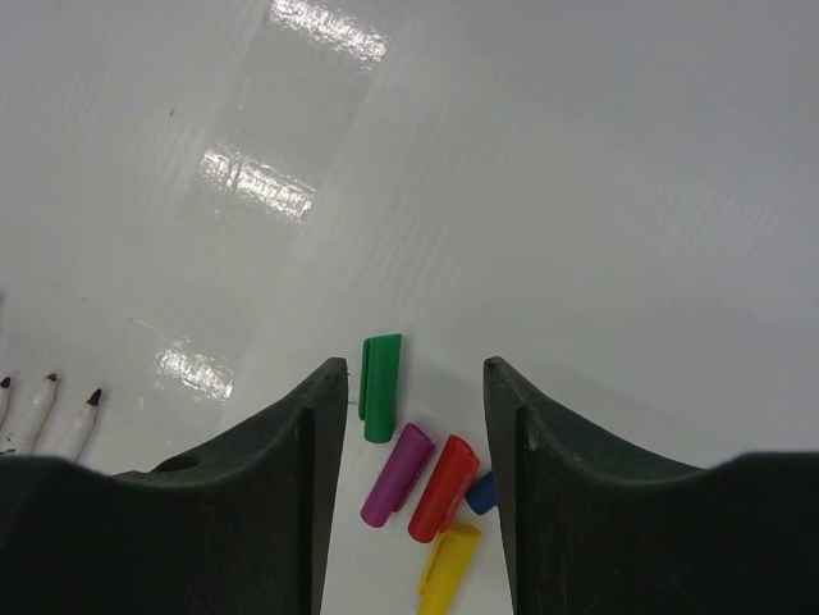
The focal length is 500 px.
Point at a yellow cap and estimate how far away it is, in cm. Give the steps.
Pixel: (456, 545)
Edges: (428, 562), (461, 577)
Size in the image = sqrt((461 - 428)^2 + (577 - 562)^2) = 36 px
Physical size: about 1.3 cm
Distance = focal length * physical size / size in the image = 500 * 1.3 / 36 = 18.1 cm
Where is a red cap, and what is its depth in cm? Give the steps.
Pixel: (456, 468)
Edges: (419, 541), (467, 445)
Size in the image = sqrt((467 - 419)^2 + (541 - 445)^2) = 107 px
Physical size: about 4.2 cm
Distance = focal length * physical size / size in the image = 500 * 4.2 / 107 = 19.6 cm
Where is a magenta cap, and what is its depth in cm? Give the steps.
Pixel: (411, 455)
Edges: (383, 470), (414, 486)
Size in the image = sqrt((414 - 383)^2 + (486 - 470)^2) = 35 px
Physical size: about 1.3 cm
Distance = focal length * physical size / size in the image = 500 * 1.3 / 35 = 18.6 cm
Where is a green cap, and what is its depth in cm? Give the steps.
Pixel: (381, 351)
Edges: (374, 442), (383, 336)
Size in the image = sqrt((383 - 374)^2 + (442 - 336)^2) = 106 px
Physical size: about 4.0 cm
Distance = focal length * physical size / size in the image = 500 * 4.0 / 106 = 18.9 cm
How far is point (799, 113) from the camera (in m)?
0.175
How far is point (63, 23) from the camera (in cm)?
19.4
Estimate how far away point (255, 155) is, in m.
0.192
